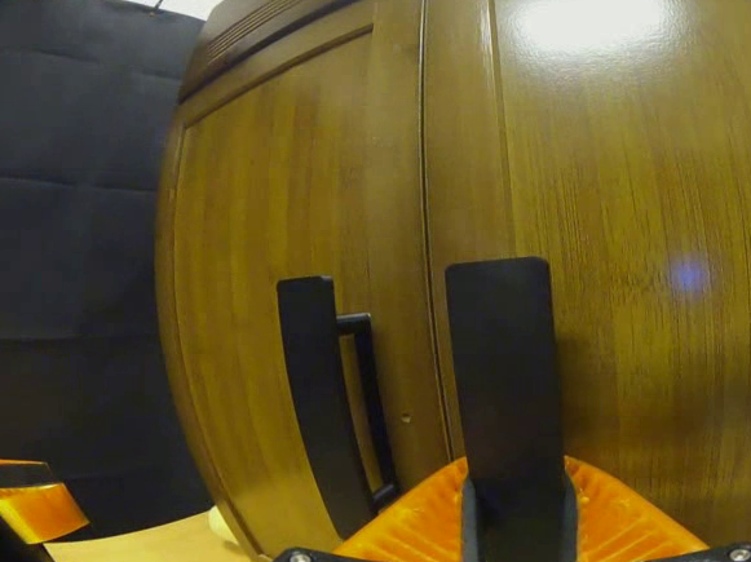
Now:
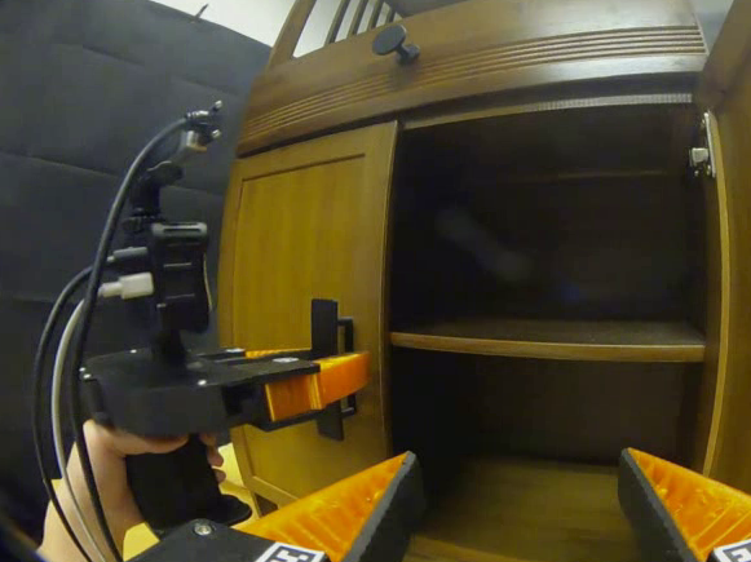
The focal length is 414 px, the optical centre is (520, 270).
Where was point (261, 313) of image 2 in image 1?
[215, 323]
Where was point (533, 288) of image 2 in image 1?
hidden
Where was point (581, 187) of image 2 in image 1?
hidden
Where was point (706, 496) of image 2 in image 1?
on the gripper
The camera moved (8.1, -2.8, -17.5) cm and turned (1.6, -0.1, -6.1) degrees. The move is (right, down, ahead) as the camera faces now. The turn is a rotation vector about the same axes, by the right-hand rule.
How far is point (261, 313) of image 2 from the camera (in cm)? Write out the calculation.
Same point in image 1: (215, 323)
Lens distortion: too large to triangulate
Depth by eye ≈ 39.2 cm
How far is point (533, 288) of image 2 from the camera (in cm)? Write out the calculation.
Same point in image 1: hidden, so can't triangulate
Depth by eye ≈ 64.2 cm
